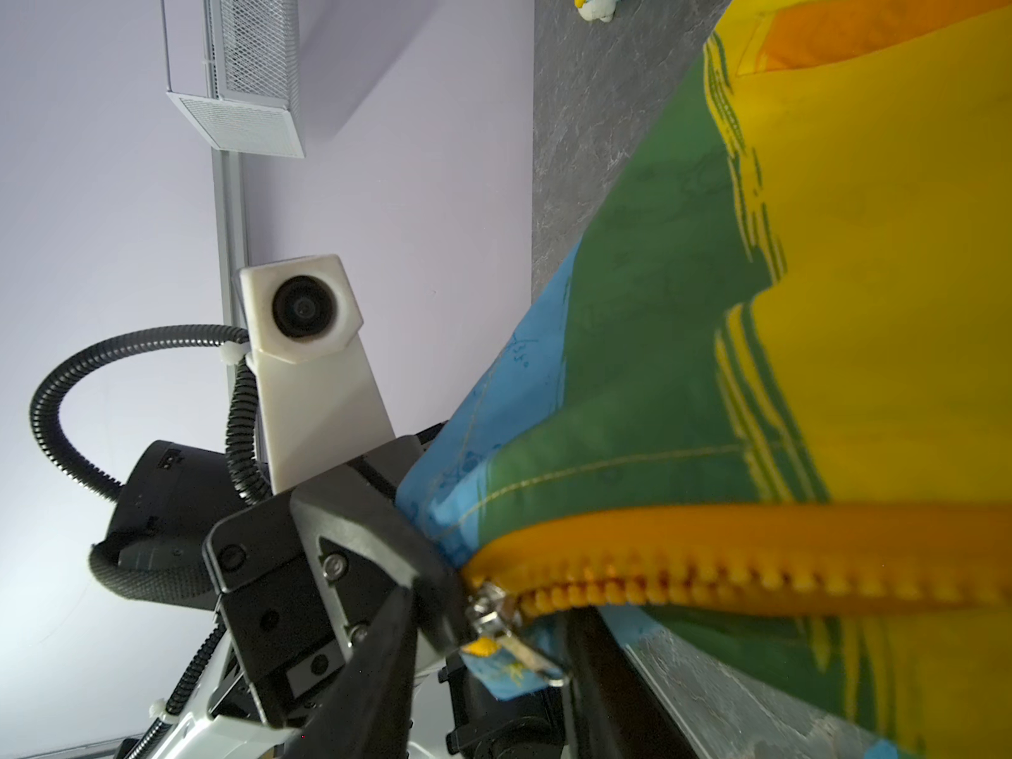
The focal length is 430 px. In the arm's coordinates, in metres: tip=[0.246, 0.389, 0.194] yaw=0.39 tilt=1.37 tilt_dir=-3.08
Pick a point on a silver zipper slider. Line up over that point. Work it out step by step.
Silver zipper slider: pixel (489, 606)
Where the gripper would land: (483, 609)
Error right in the image ~ 0.010 m
Error up in the image ~ 0.009 m
Image right, in the arm's axes = (cos(yaw), sin(yaw)) = (cos(0.39), sin(0.39)) = (0.925, 0.380)
Image up, in the arm's axes = (-sin(yaw), cos(yaw)) = (-0.380, 0.925)
Move = error right * image right + error up * image up = 0.010 * (0.925, 0.380) + 0.009 * (-0.380, 0.925) = (0.006, 0.012) m
Target = tip + move = (0.246, 0.389) + (0.006, 0.012) = (0.252, 0.401) m
Length of the move = sqrt(0.006**2 + 0.012**2) = 0.013 m
Lined up before moving (within 0.02 m)? 0.013 < 0.02, so yes
